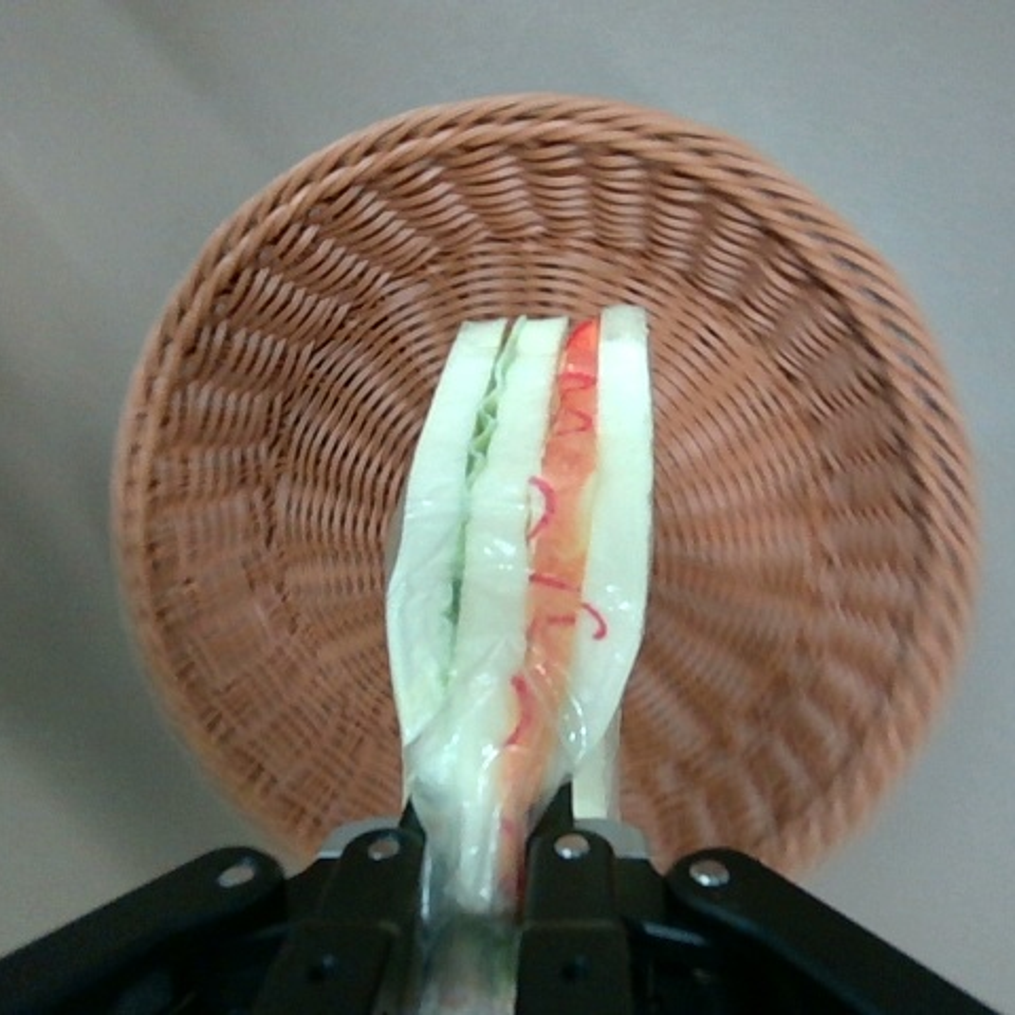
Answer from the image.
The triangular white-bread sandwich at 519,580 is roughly 5.0 cm across.
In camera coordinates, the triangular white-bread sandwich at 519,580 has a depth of 15.5 cm.
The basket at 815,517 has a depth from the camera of 30.3 cm.
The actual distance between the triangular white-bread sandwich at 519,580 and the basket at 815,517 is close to 18.0 cm.
